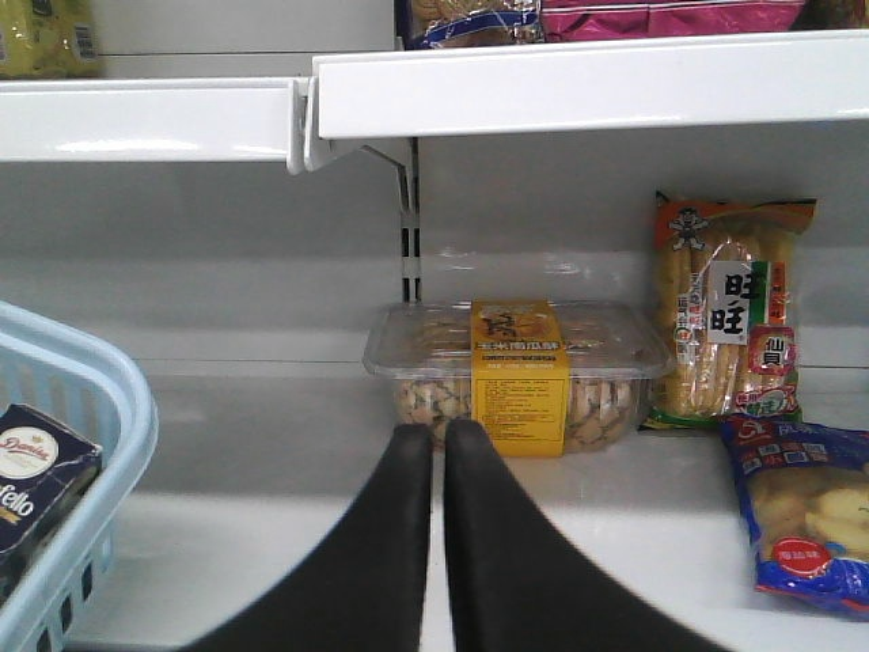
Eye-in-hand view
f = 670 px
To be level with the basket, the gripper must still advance 19.0 cm.
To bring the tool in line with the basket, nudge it left.
